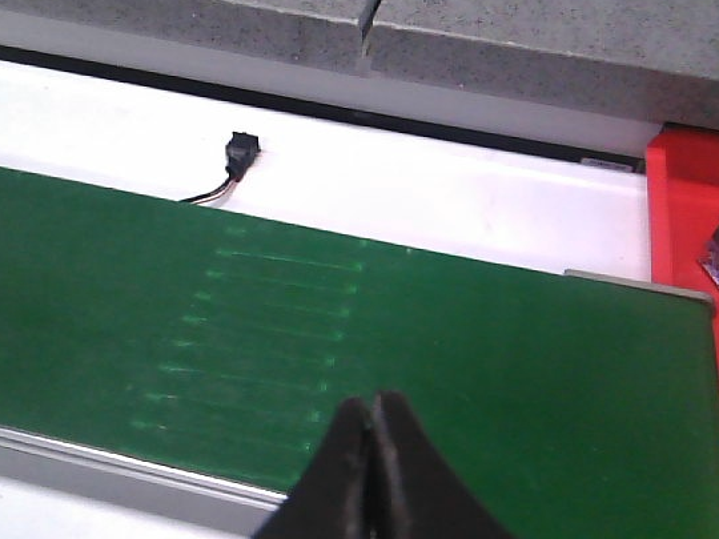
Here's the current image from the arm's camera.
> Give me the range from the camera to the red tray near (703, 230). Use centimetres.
46.4 cm
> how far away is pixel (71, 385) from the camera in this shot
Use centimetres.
30.4 cm
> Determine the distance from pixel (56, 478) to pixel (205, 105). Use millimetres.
322 mm
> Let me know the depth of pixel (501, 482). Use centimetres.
28.0 cm
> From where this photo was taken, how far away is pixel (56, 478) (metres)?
0.328 m
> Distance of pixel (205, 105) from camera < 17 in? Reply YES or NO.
NO
